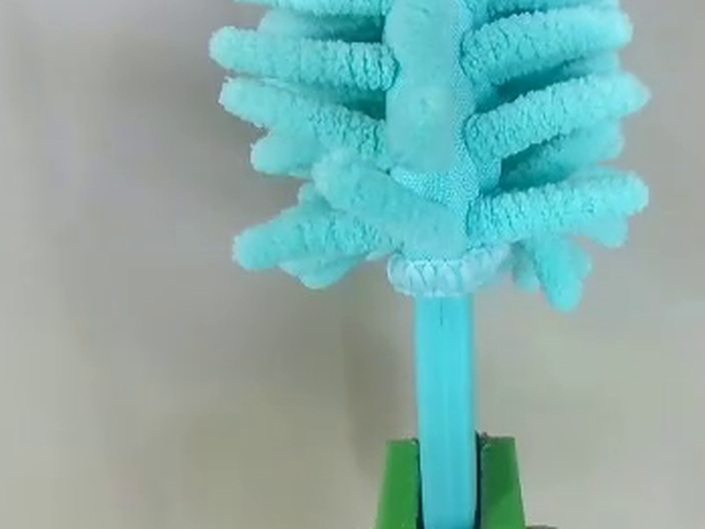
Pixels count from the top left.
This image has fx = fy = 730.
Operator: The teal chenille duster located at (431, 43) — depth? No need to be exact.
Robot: Somewhere near 10 cm.
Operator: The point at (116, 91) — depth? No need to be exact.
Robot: Somewhere near 20 cm.
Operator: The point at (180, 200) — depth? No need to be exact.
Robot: Somewhere near 20 cm.
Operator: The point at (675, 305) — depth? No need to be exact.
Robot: Somewhere near 21 cm.
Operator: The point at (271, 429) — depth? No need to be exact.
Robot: Somewhere near 21 cm.
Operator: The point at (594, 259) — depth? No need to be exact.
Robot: Somewhere near 21 cm.
